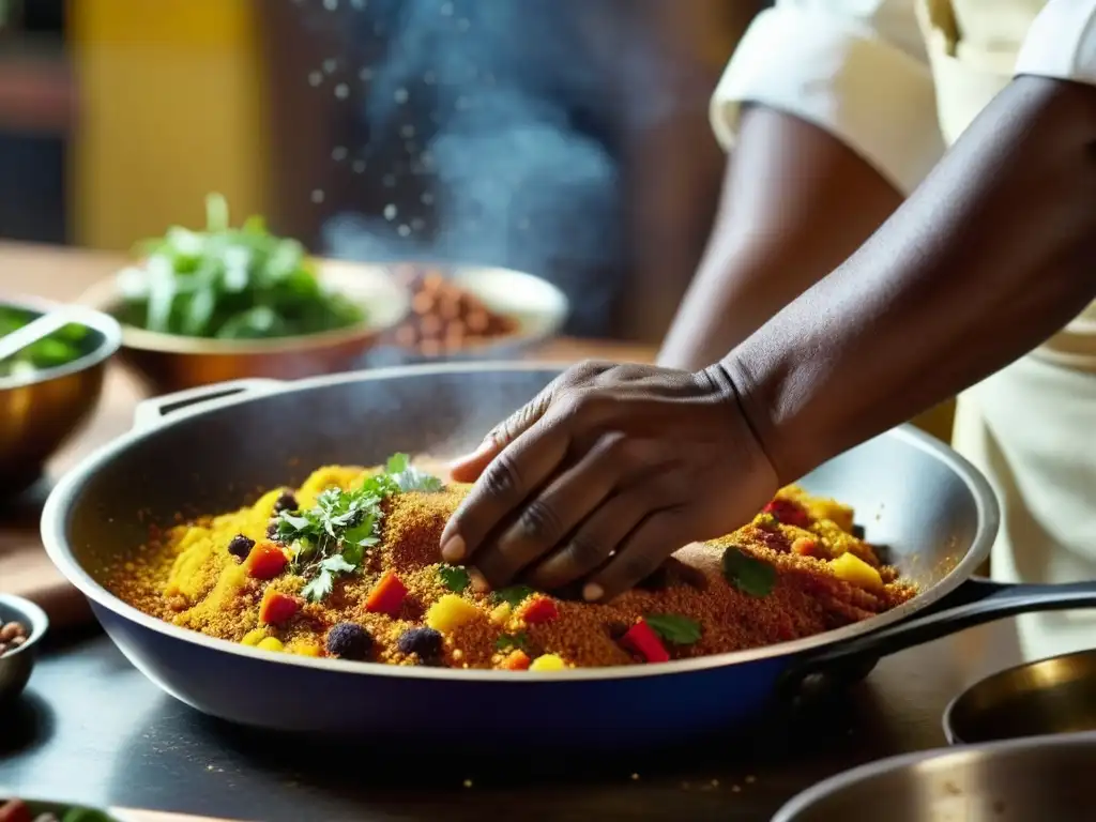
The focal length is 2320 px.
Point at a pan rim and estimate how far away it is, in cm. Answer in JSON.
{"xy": [501, 676], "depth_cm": 90.6}
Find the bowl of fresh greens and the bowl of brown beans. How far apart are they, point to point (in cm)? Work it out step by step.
Bowl of fresh greens: at (242, 306), depth ≈ 155.9 cm
Bowl of brown beans: at (475, 311), depth ≈ 156.9 cm
Gap across the image ≈ 15.7 cm
Depth gap = 156.9 - 155.9 = 1.0 cm
Total distance = √(gap across the image² + depth gap²) = √(15.7² + 1.0²) = 15.7 cm
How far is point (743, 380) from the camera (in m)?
1.013
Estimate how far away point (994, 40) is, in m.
1.230
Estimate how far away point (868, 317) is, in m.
1.000
